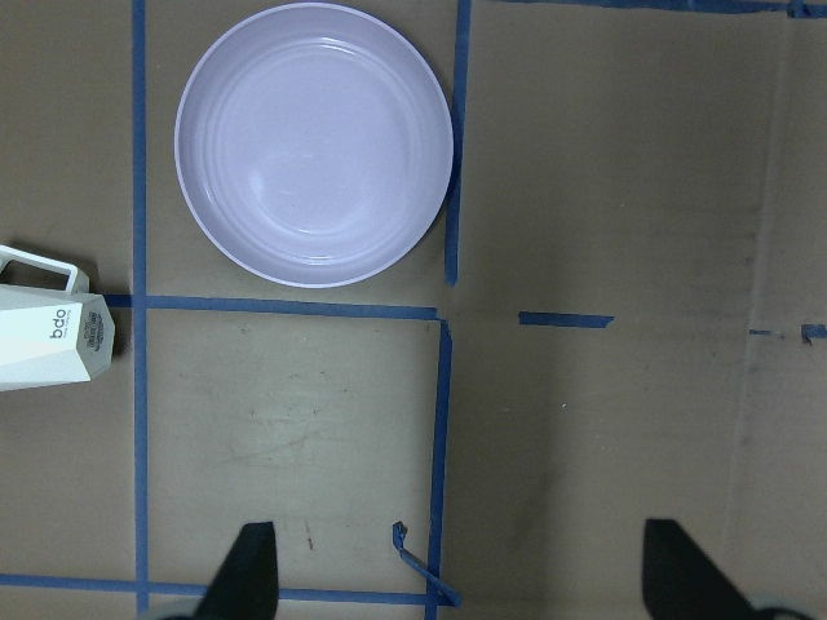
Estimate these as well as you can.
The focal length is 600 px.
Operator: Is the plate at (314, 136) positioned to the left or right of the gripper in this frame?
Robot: left
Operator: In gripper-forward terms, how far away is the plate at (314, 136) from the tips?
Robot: 12.0 inches
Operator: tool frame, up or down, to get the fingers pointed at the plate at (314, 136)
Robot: up
